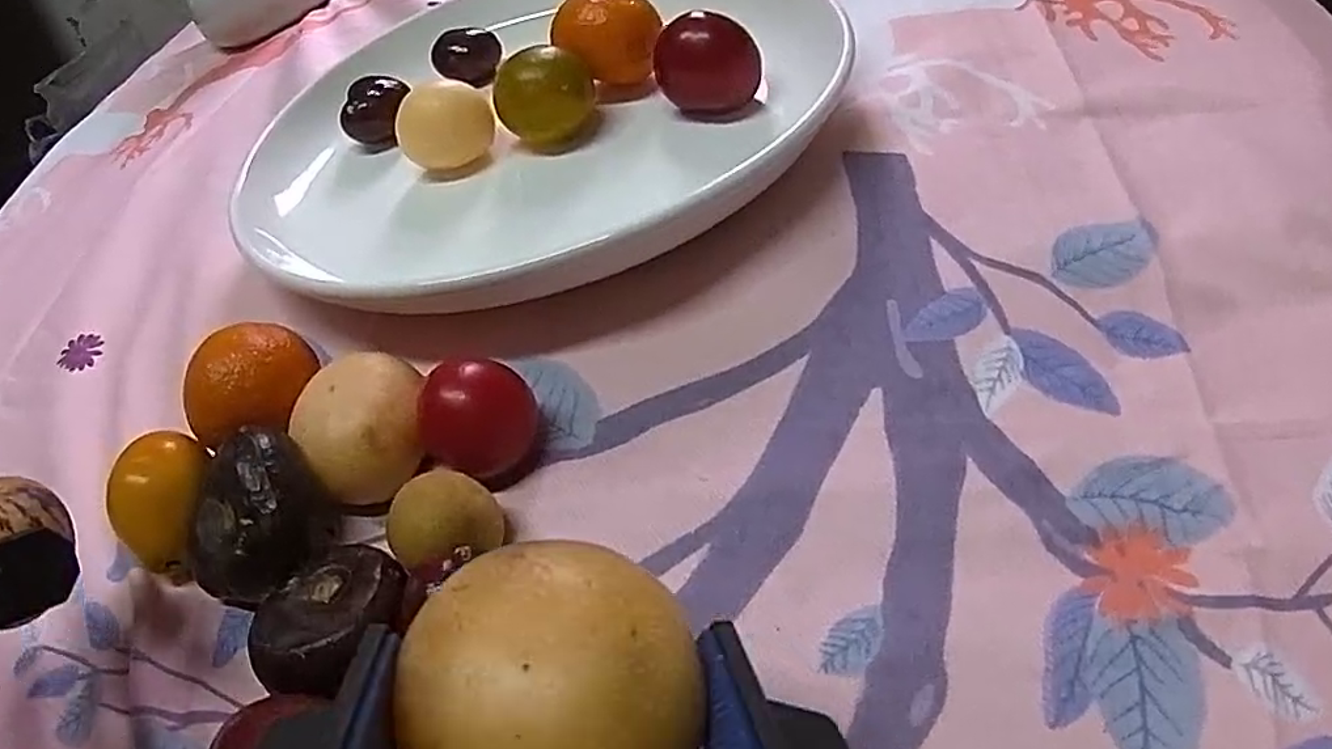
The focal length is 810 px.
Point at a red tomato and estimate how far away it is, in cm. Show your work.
Pixel: (482, 417)
Endpoints: (419, 419), (540, 419)
Span in the image = 540 - 419 = 121 px
Real span: about 3.1 cm
Depth = focal length * real span / span in the image = 810 * 3.1 / 121 = 20.8 cm
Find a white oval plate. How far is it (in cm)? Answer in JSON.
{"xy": [351, 227], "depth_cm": 30.8}
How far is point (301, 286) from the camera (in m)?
0.247
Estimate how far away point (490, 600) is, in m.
0.113
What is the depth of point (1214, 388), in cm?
15.7
